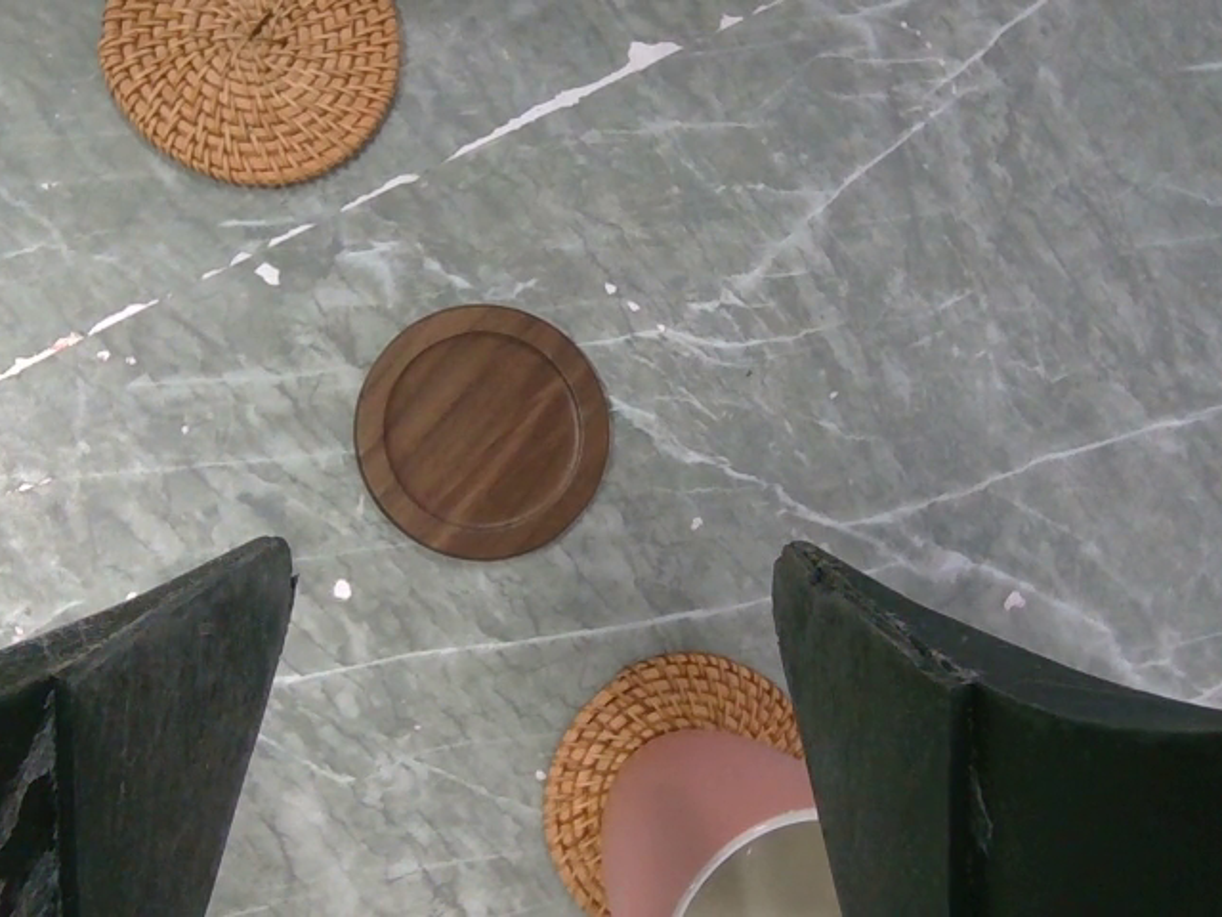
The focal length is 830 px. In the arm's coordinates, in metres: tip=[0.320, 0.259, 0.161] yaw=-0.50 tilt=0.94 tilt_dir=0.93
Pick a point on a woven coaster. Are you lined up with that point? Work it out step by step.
Woven coaster: at (252, 81)
Where the gripper would land, going straight down: (475, 532)
Error right in the image ≈ -0.077 m
Error up in the image ≈ 0.154 m
Image right, in the arm's axes = (cos(yaw), sin(yaw)) = (cos(-0.50), sin(-0.50)) = (0.878, -0.479)
Image up, in the arm's axes = (-sin(yaw), cos(yaw)) = (0.479, 0.878)
Move = error right × image right + error up × image up = -0.077 × (0.878, -0.479) + 0.154 × (0.479, 0.878) = (0.006, 0.172) m
Target = tip + move = (0.320, 0.259) + (0.006, 0.172) = (0.326, 0.431) m
Distance to move = √(0.006² + 0.172²) = 0.172 m
Lined up (within 0.02 m)? 0.172 ≥ 0.02, so no
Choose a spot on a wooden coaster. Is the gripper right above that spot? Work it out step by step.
Wooden coaster: at (484, 409)
Where the gripper would land, going straight down: (475, 532)
Error right in the image ≈ 0.003 m
Error up in the image ≈ 0.043 m
Image right, in the arm's axes = (cos(yaw), sin(yaw)) = (cos(-0.50), sin(-0.50)) = (0.878, -0.479)
Image up, in the arm's axes = (-sin(yaw), cos(yaw)) = (0.479, 0.878)
Move = error right × image right + error up × image up = 0.003 × (0.878, -0.479) + 0.043 × (0.479, 0.878) = (0.023, 0.036) m
Target = tip + move = (0.320, 0.259) + (0.023, 0.036) = (0.343, 0.295) m
Distance to move = √(0.023² + 0.036²) = 0.043 m
Lined up (within 0.02 m)? 0.043 ≥ 0.02, so no
